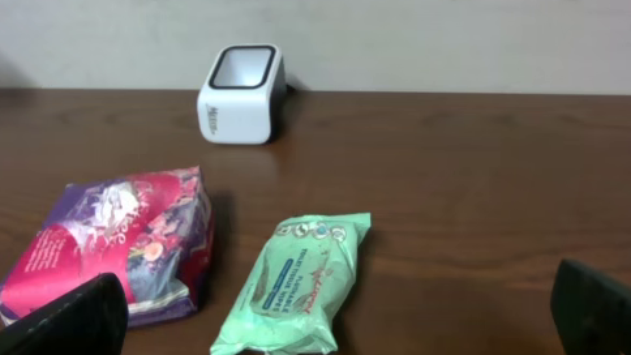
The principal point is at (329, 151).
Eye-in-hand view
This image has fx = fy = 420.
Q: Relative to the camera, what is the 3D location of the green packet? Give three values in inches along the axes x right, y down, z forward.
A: (-1.2, 4.1, 10.0)
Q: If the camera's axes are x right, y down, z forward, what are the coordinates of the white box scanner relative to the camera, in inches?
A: (-3.8, -2.9, 19.0)
